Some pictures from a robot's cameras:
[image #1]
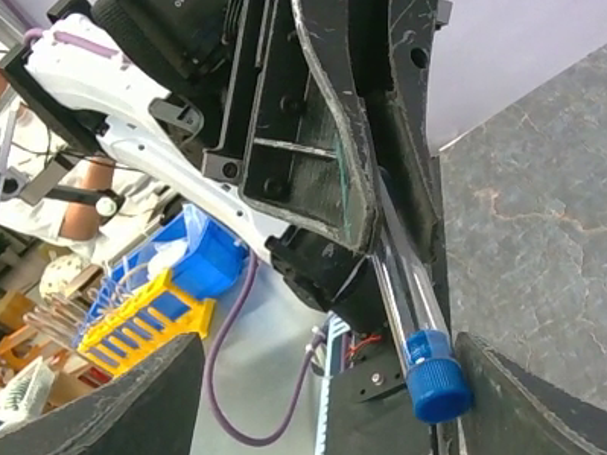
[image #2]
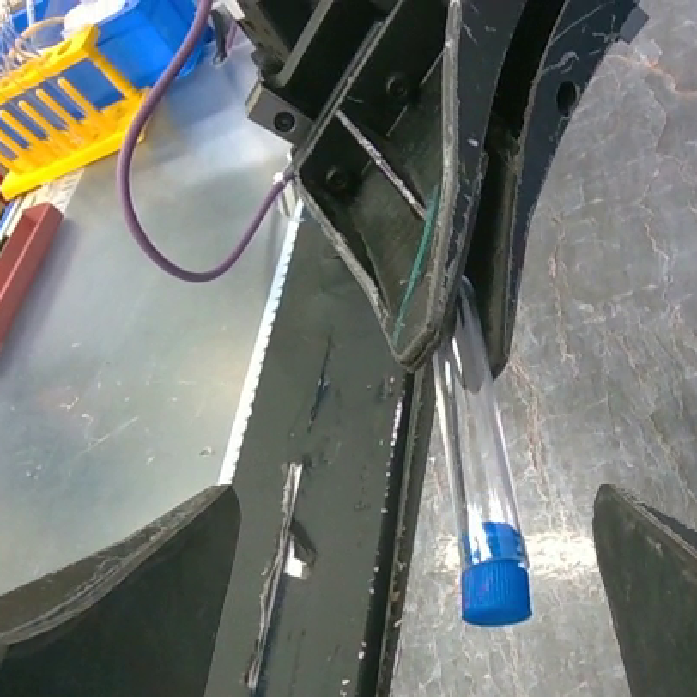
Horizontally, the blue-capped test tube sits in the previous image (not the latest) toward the right.
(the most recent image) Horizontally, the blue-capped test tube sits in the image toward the right.
